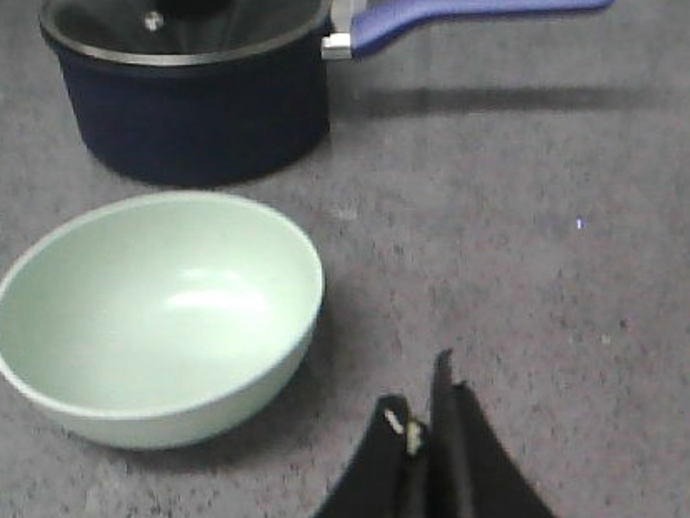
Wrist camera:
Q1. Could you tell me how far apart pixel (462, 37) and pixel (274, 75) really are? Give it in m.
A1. 0.230

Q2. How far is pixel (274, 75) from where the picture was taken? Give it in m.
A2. 0.453

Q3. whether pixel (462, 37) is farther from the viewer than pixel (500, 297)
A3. Yes

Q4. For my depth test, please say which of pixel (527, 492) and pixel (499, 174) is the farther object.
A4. pixel (499, 174)

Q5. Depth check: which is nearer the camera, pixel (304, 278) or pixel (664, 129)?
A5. pixel (304, 278)

